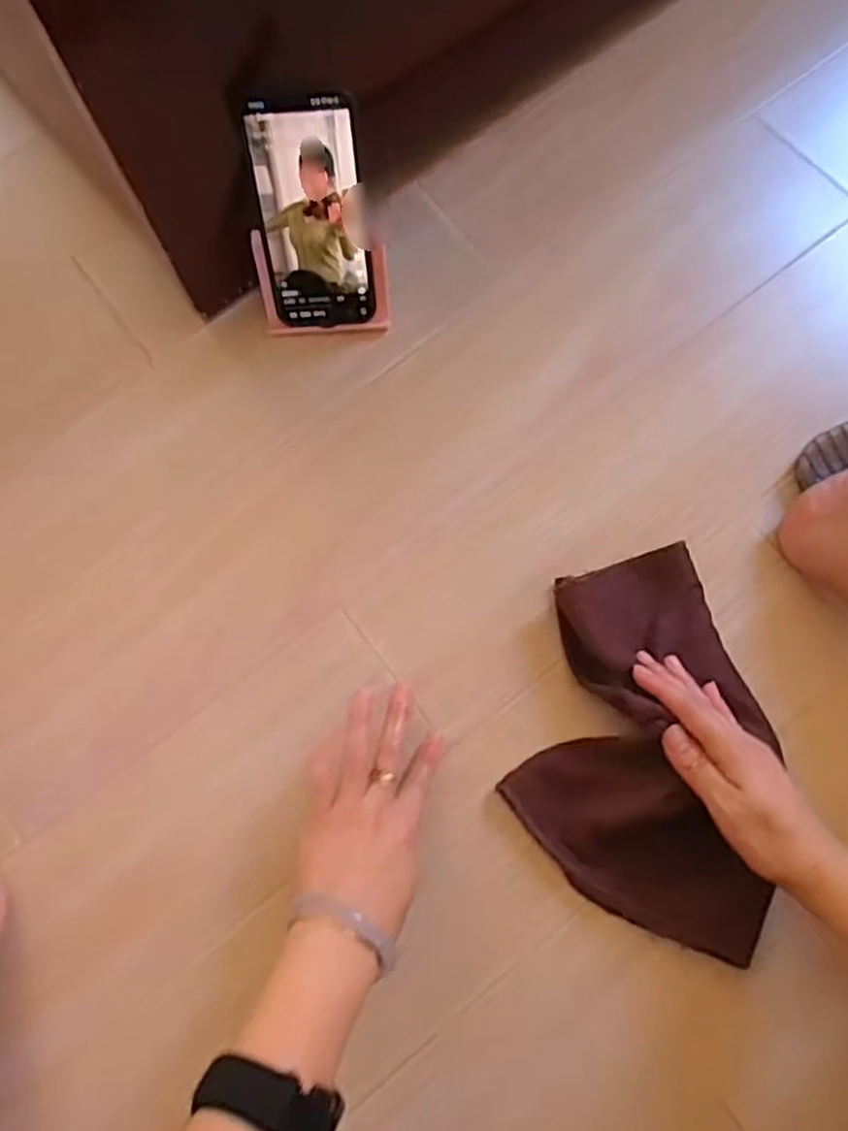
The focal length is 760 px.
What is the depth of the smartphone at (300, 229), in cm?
54.9
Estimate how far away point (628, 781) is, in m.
0.47
